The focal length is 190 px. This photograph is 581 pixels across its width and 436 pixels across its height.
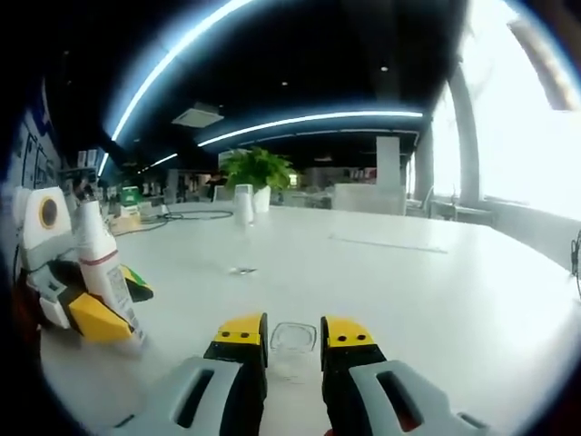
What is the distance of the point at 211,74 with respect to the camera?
2.03 m

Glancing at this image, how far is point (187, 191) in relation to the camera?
4341mm

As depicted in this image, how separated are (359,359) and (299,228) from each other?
0.52 meters

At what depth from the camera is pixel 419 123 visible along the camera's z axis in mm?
3470

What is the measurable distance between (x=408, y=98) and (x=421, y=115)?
28.85 inches

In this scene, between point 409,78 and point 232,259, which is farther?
point 409,78

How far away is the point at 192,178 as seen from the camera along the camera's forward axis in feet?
14.26

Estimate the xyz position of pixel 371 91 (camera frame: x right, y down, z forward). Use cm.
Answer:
(123.8, -226.3, 254.4)

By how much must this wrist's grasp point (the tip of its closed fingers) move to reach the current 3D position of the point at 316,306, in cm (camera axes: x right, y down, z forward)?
(0.6, 2.6, 5.0)

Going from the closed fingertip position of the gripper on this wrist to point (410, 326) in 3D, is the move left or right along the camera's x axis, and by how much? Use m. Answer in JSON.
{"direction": "right", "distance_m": 0.089}

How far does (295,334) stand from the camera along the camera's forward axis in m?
0.14

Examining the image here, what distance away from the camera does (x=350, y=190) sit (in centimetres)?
117.0

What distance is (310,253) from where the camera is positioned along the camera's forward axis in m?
0.34

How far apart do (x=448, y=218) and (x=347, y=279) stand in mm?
1914

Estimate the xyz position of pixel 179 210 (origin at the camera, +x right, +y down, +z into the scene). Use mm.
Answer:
(-739, -86, 1025)

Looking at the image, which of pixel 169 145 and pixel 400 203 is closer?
pixel 400 203

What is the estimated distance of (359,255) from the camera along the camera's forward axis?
1.086 ft

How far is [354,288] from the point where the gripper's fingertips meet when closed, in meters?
0.10

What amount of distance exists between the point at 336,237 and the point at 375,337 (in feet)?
1.13

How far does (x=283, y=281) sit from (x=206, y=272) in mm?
111

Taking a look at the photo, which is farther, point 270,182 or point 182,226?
point 270,182

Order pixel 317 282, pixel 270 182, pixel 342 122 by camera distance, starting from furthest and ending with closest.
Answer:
pixel 342 122 → pixel 270 182 → pixel 317 282

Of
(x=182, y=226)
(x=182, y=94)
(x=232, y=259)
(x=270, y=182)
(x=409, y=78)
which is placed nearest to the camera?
(x=232, y=259)

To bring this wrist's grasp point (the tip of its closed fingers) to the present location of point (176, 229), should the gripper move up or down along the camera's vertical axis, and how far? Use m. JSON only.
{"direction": "up", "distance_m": 0.039}

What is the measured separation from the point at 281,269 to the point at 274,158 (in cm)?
67.8

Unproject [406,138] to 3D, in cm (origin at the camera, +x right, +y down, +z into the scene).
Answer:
(293.3, -234.3, 431.5)

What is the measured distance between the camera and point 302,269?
0.27 meters
